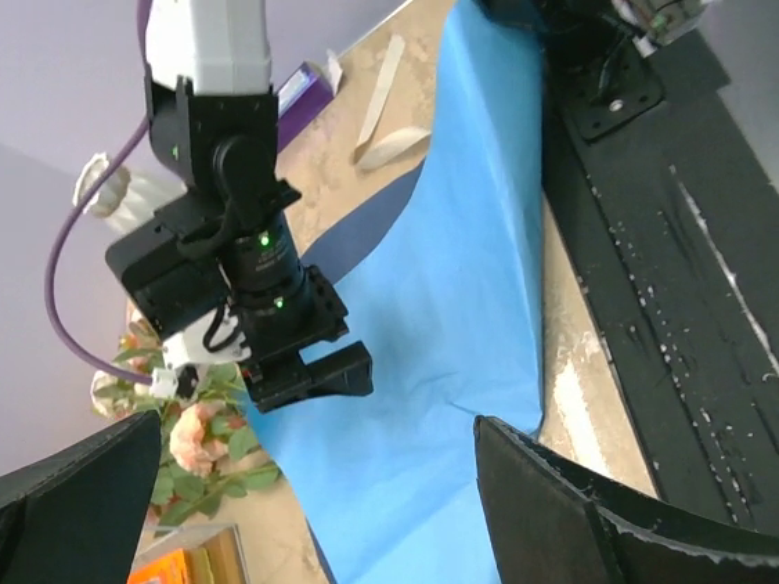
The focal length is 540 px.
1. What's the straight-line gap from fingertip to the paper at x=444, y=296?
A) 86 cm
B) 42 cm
B
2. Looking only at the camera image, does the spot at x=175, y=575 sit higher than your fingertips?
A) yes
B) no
B
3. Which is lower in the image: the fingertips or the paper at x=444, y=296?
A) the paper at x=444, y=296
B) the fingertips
B
